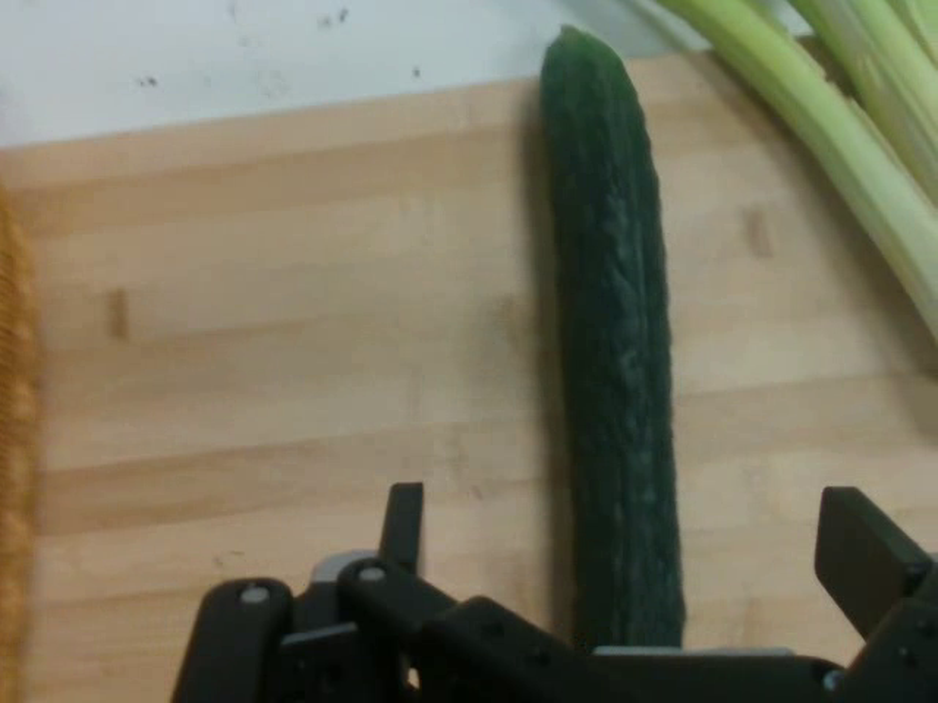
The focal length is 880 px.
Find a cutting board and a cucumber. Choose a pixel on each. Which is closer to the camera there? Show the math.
Cutting board: at (298, 303), depth ≈ 34.2 cm
Cucumber: at (604, 179), depth ≈ 30.8 cm
Depths: 30.8 < 34.2
Closer: cucumber
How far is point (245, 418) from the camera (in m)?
0.331
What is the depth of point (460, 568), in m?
0.313
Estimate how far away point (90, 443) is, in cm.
33.3
